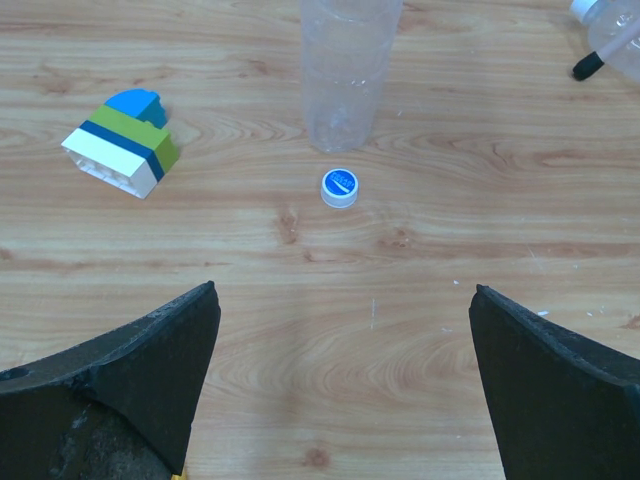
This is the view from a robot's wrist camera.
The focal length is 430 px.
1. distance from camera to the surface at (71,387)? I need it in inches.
2.9 inches
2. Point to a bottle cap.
(340,186)
